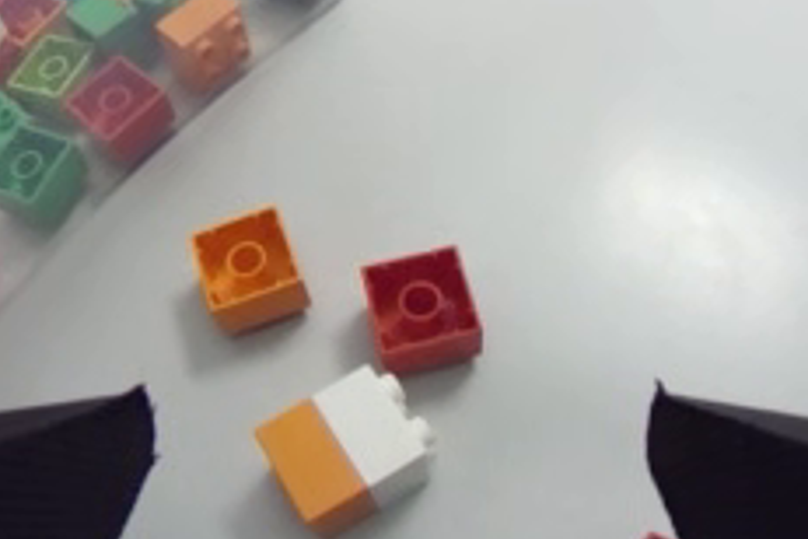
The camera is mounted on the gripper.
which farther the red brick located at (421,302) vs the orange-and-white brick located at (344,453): red brick
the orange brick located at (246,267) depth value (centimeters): 26.6
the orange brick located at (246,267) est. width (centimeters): 3.4
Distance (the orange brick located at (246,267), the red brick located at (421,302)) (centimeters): 6.2
